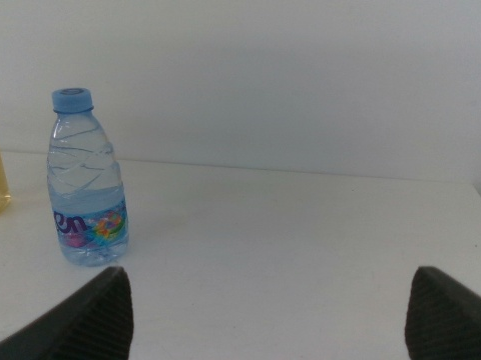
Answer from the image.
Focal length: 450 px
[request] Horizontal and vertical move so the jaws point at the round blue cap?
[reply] left: 154 mm, up: 5 mm
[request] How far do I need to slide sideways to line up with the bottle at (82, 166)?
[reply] left: 149 mm
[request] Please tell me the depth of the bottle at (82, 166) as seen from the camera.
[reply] 397 mm
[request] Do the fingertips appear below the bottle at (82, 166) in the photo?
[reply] yes
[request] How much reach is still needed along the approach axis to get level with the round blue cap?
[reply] 280 mm
